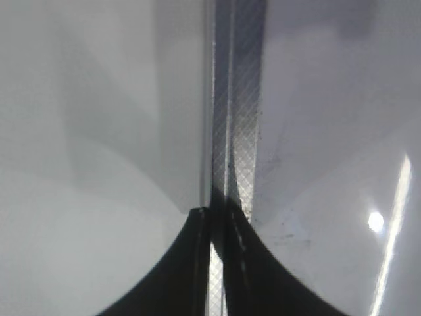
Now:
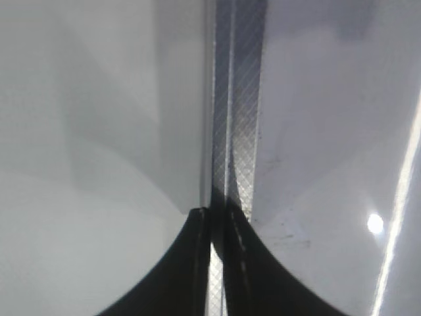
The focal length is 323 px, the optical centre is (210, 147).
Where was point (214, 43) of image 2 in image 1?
[213, 42]
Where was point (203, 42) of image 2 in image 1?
[202, 41]
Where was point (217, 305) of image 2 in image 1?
[217, 305]
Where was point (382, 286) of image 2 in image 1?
[383, 286]
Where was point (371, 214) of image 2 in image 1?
[372, 213]
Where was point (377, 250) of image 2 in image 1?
[377, 249]
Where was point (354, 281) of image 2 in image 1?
[355, 281]
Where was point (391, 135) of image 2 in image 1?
[393, 134]
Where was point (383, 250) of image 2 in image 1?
[383, 249]
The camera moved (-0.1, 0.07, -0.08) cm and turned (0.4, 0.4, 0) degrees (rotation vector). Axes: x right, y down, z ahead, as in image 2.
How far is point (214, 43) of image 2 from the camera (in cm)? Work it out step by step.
In image 1: (213, 42)
Lens distortion: small
Corrected for the turn = (213, 42) rotated by (-0.4, -0.4, 0) degrees = (211, 44)
Shift in x = 211 - 214 = -3 px, too small to triangulate
Depth ~ 10.9 cm
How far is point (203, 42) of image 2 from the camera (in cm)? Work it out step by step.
In image 1: (202, 41)
Lens distortion: small
Corrected for the turn = (202, 41) rotated by (-0.4, -0.4, 0) degrees = (200, 43)
Shift in x = 200 - 203 = -3 px, too small to triangulate
Depth ~ 11.1 cm
